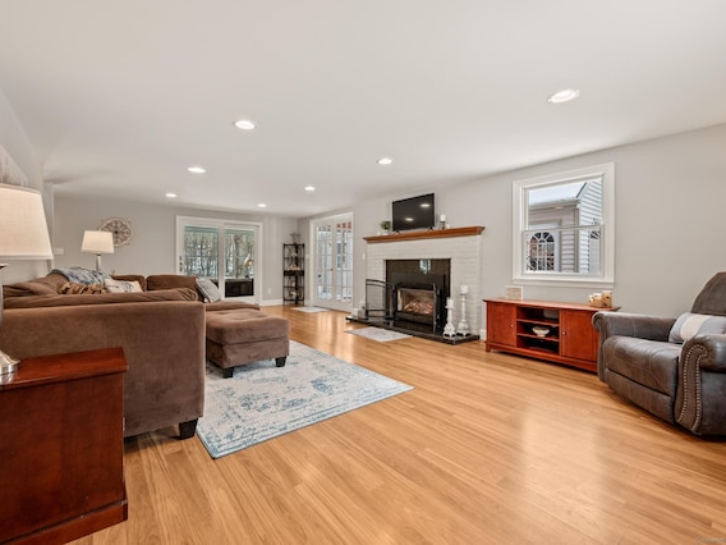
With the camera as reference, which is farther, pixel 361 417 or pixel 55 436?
pixel 361 417

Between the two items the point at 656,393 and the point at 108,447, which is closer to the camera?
the point at 108,447

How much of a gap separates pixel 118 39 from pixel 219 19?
60cm

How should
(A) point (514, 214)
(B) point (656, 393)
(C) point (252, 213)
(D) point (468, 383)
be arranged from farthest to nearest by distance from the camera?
1. (C) point (252, 213)
2. (A) point (514, 214)
3. (D) point (468, 383)
4. (B) point (656, 393)

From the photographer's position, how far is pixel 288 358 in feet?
11.9

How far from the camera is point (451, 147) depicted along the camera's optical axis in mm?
3448

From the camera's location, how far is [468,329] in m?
4.71

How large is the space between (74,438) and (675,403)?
123 inches

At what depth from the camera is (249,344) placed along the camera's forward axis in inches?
122

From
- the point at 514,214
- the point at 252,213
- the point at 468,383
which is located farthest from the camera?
the point at 252,213

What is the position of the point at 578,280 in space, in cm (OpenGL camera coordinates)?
(234, -9, -380)

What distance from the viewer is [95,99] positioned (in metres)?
2.39

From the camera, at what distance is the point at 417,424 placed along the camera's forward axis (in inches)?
86.8

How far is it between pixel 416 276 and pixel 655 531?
4195 mm

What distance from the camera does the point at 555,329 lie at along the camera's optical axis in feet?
12.5

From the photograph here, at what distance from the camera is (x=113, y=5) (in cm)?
152

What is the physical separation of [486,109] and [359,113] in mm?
955

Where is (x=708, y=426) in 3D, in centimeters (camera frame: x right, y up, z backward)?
(198, -88, -202)

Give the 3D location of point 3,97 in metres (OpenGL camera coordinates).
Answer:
(-2.46, 1.19, -2.28)

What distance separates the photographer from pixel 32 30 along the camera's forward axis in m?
1.67

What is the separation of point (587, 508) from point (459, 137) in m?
2.81

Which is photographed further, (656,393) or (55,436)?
(656,393)

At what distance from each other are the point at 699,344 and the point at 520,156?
2.38m
